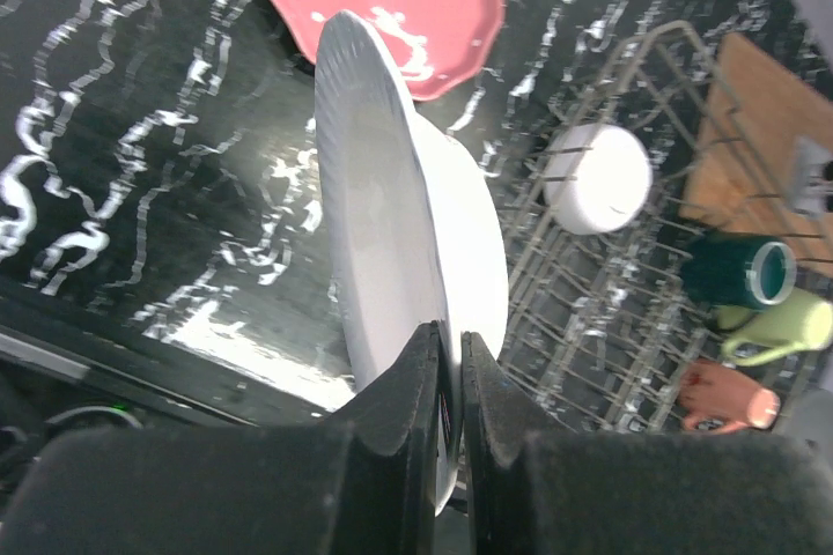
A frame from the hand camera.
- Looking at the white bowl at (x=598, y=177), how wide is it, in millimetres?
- The width across the white bowl at (x=598, y=177) works out to 103 mm.
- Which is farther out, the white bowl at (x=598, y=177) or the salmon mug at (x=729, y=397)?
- Comparing the salmon mug at (x=729, y=397) and the white bowl at (x=598, y=177), the more distant object is the salmon mug.
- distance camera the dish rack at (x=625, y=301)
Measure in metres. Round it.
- Measured from the camera, the dish rack at (x=625, y=301) is 0.57 m away.
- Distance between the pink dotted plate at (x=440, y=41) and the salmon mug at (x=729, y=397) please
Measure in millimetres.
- distance from the pink dotted plate at (x=440, y=41) to the salmon mug at (x=729, y=397) is roughly 493 mm
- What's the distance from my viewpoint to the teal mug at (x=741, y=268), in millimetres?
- The teal mug at (x=741, y=268) appears at a camera distance of 530 mm.
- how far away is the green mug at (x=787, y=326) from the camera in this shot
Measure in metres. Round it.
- The camera is separated from the green mug at (x=787, y=326) by 0.57 m.
